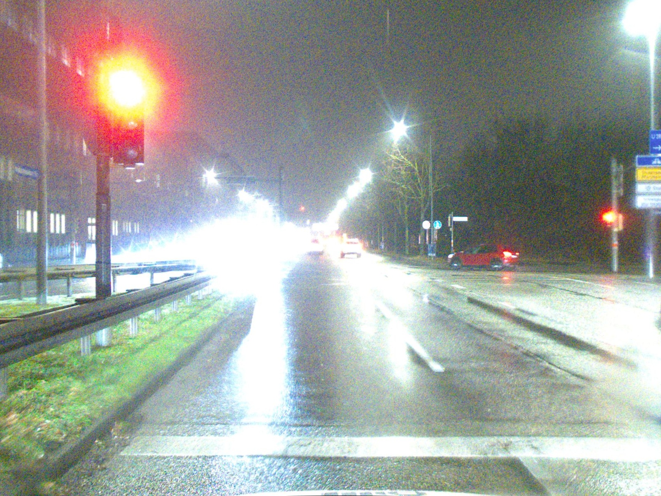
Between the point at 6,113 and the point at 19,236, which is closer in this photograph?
the point at 19,236

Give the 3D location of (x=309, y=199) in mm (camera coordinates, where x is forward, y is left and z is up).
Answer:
(42358, 1311, 2931)

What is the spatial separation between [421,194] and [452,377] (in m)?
45.8

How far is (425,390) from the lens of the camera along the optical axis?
717 cm

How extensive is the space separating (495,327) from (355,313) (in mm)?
3355

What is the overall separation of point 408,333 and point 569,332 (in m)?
2.84

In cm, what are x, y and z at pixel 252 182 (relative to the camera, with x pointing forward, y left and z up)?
(4552, 530, 425)

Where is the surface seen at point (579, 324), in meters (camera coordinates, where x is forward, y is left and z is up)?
(12.79, -4.79, -1.41)

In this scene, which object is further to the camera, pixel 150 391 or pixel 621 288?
pixel 621 288

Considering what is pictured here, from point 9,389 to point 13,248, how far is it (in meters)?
51.7

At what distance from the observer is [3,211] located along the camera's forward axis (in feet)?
167

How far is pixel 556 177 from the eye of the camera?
54662mm

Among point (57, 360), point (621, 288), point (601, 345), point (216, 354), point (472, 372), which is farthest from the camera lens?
point (621, 288)

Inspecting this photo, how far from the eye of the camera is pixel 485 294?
19025 millimetres

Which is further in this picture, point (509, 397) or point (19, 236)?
point (19, 236)

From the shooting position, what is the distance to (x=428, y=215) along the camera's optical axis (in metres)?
52.9

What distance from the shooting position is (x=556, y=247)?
168 ft

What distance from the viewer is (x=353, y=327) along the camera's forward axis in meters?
12.3

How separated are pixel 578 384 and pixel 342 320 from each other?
256 inches

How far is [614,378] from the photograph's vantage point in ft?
25.7

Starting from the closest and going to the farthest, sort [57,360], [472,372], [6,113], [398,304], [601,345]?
[57,360] < [472,372] < [601,345] < [398,304] < [6,113]

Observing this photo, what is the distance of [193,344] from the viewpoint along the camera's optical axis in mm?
9113

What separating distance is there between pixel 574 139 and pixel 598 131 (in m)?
1.96
